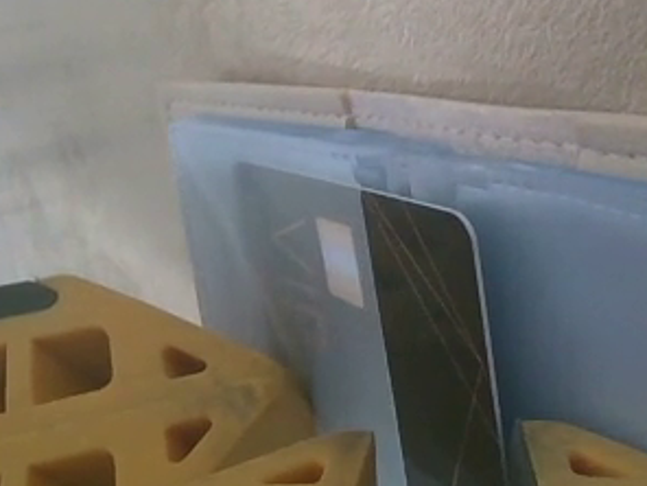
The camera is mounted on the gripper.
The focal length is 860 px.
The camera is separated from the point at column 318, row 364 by 0.120 meters.
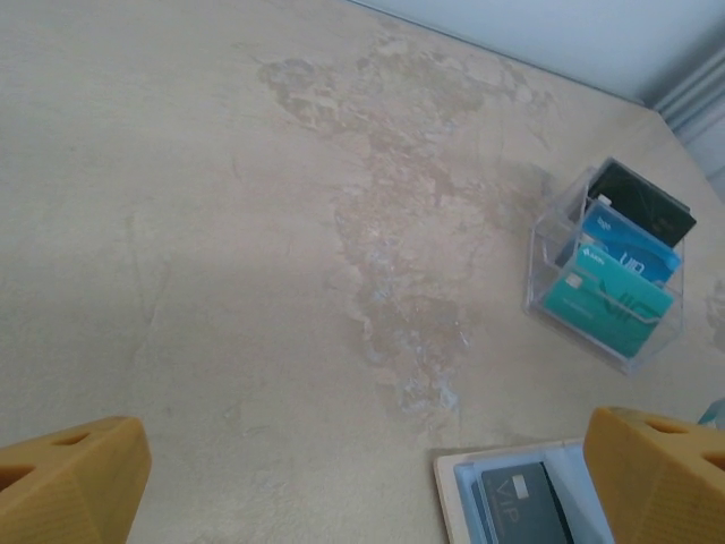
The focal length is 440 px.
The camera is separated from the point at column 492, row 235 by 0.356 meters.
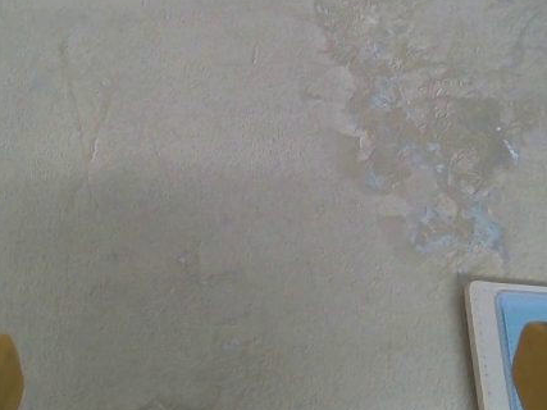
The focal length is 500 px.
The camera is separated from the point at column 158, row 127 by 0.210 meters.
